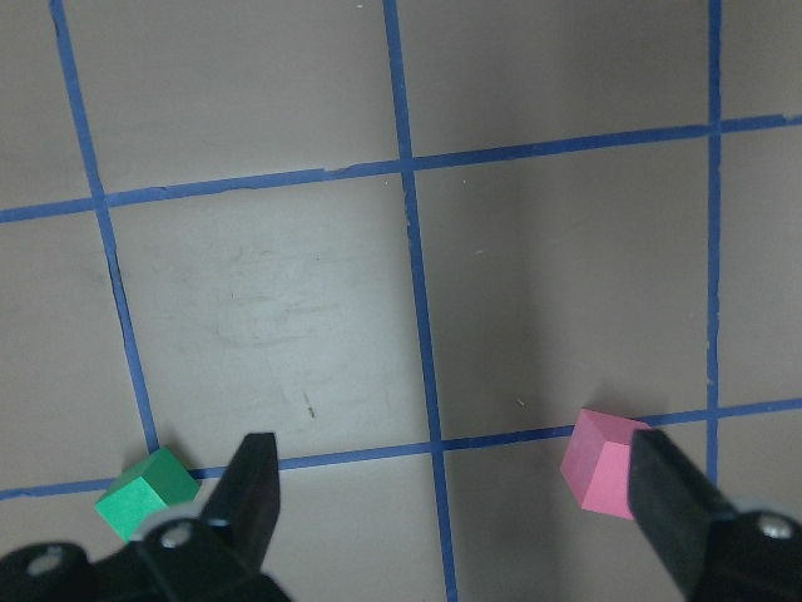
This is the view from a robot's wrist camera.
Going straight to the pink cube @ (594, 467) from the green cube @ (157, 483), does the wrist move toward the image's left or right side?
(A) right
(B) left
(A) right

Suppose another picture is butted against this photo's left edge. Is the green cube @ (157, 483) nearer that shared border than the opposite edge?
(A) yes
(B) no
(A) yes

